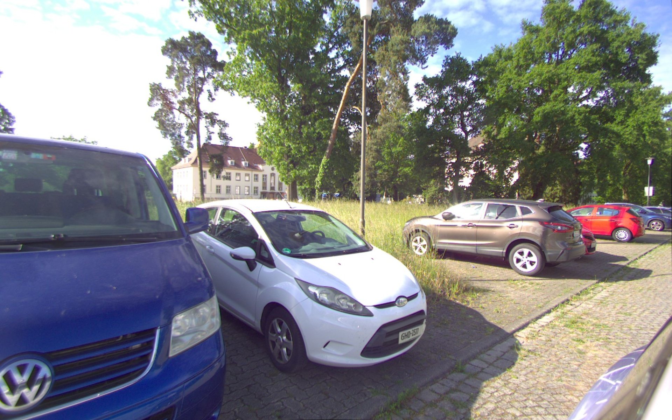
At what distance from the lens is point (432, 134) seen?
124 feet

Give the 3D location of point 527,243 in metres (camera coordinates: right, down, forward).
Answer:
(4.19, 0.78, 7.43)

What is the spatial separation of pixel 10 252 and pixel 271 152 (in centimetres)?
3542

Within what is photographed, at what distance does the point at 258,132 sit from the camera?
35673mm

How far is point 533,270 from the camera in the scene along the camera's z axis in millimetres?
7320

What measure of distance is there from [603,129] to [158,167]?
46.8 metres

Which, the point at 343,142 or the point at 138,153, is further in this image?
the point at 343,142

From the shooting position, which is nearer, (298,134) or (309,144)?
(298,134)

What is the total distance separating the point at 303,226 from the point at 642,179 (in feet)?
262

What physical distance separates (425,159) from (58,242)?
39.6 meters

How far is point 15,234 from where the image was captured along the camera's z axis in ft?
5.69

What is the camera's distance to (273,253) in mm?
4942

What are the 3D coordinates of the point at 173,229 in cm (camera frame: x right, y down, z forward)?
(-105, 15, 231)

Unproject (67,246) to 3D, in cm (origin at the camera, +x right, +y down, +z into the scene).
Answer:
(-133, 20, 176)

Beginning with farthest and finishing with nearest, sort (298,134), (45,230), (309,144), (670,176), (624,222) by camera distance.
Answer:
1. (670,176)
2. (309,144)
3. (298,134)
4. (624,222)
5. (45,230)

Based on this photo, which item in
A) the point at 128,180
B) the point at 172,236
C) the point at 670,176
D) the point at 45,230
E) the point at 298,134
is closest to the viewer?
the point at 45,230

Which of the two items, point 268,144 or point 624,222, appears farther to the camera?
point 268,144

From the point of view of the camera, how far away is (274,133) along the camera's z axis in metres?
35.2

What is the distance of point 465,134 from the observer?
1518 inches

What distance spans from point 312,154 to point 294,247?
3182 cm

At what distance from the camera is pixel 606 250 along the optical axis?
11.2 m

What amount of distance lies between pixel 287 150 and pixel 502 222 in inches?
1146

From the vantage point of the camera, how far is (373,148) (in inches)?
1153
